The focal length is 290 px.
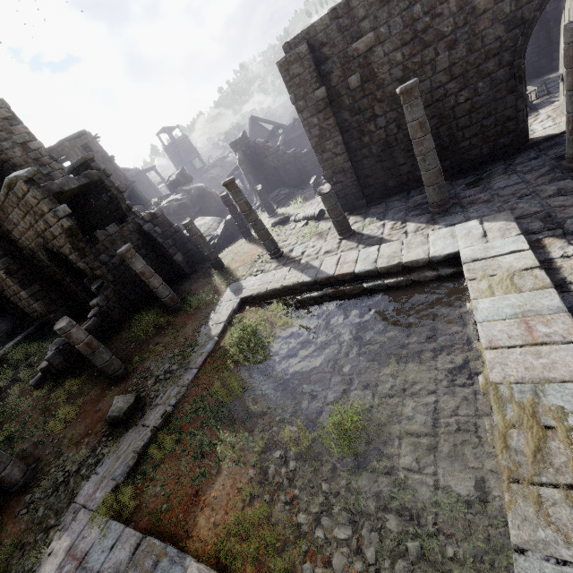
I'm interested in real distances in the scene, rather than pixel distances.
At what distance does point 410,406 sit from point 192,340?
7662 millimetres

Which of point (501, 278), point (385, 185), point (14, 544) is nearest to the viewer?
point (501, 278)

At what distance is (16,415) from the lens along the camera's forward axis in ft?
31.5

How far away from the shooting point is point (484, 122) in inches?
398

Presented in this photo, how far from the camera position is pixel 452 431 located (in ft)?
14.9

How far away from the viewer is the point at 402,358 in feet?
20.0

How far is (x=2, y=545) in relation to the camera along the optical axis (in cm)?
652

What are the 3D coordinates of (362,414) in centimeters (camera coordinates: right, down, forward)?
(146, 248, 553)

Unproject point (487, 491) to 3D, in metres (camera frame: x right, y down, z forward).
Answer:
(2.68, 2.74, 3.82)

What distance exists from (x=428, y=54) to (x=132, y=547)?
49.2ft

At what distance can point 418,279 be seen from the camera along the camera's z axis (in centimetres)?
782

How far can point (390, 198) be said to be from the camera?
41.2 ft

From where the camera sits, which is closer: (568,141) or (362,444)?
(362,444)

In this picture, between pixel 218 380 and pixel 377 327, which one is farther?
pixel 218 380

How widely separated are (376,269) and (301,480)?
18.3 feet

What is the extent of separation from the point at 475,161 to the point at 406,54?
460 centimetres

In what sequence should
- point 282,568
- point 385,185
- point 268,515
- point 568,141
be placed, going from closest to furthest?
point 282,568, point 268,515, point 568,141, point 385,185

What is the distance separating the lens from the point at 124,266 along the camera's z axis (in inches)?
534

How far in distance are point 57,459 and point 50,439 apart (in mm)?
963

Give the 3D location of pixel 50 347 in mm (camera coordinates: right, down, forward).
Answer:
(-8871, 2306, 10773)

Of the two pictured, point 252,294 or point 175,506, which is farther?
point 252,294

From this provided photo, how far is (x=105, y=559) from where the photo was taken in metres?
5.17

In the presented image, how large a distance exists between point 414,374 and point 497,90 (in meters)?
10.1
